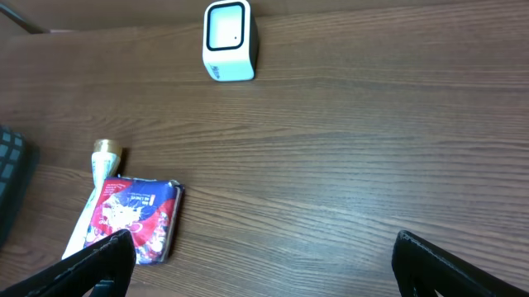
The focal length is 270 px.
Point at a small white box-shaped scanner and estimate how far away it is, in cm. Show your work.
Pixel: (230, 48)
Edges: (203, 40), (258, 40)
Apparent span = 258 − 203 = 55 px
Real span ≈ 10.0 cm
Depth = focal length × real span ÷ apparent span = 270 × 10.0 ÷ 55 = 49.1 cm
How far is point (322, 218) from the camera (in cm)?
38.4
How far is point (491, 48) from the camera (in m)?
0.408
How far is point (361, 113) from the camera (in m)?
0.426
